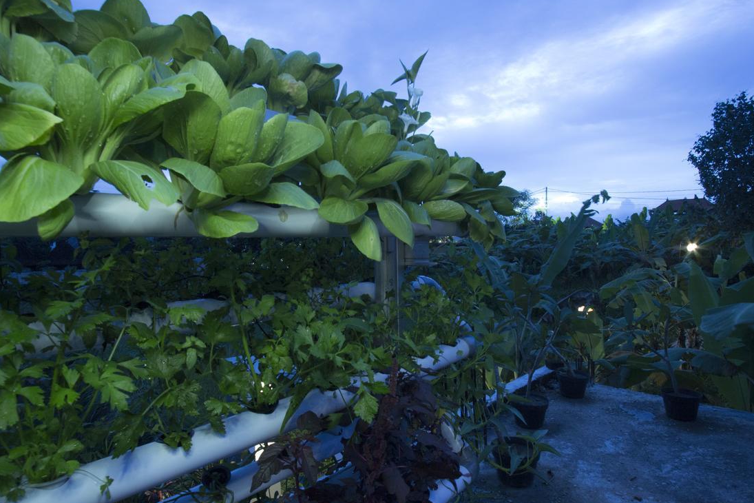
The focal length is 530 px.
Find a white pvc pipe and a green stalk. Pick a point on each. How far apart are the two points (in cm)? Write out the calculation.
White pvc pipe: at (129, 472), depth ≈ 95.2 cm
Green stalk: at (246, 347), depth ≈ 118.2 cm
Gap across the image ≈ 24.1 cm
Depth gap = 118.2 − 95.2 = 23.0 cm
Total distance = √(gap across the image² + depth gap²) = √(24.1² + 23.0²) = 33.3 cm
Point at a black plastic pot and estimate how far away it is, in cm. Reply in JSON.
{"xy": [507, 462], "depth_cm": 243.6}
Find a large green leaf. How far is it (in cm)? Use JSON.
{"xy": [27, 189], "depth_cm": 77.4}
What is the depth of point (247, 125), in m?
0.926
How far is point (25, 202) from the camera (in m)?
0.763
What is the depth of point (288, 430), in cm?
121.0
